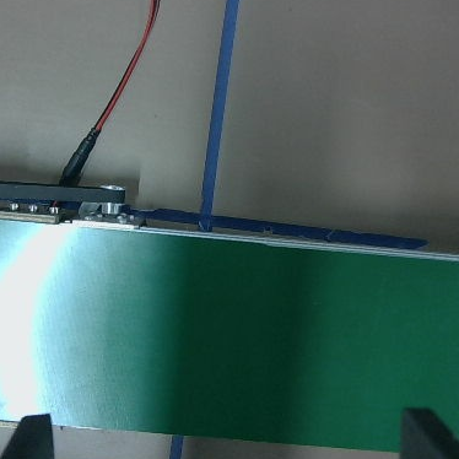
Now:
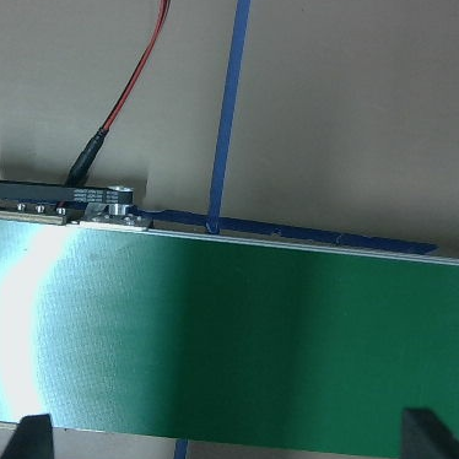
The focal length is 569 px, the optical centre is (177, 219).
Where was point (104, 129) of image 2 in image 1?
[97, 129]
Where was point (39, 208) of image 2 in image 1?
[32, 207]
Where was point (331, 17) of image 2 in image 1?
[319, 16]
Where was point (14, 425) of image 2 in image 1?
[11, 424]
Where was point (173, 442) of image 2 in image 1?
[169, 439]
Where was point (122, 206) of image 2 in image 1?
[114, 205]
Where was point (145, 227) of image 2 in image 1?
[138, 226]
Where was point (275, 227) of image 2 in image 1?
[267, 225]
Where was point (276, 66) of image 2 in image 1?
[266, 66]
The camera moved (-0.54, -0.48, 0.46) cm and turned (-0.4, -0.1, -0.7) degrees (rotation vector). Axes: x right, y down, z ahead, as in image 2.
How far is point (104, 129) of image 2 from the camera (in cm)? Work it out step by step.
Same point in image 1: (97, 129)
Lens distortion: small
Without the rotation = (97, 129) rotated by (0.4, 0.1, 0.7) degrees = (99, 124)
Shift in x = 99 − 104 = -5 px, too small to triangulate
Estimated depth ≈ 45.8 cm
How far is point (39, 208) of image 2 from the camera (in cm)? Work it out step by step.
Same point in image 1: (32, 207)
Lens distortion: small
Without the rotation = (32, 207) rotated by (0.4, 0.1, 0.7) degrees = (33, 201)
Shift in y = 201 − 208 = -7 px, too small to triangulate
Estimated depth ≈ 40.6 cm
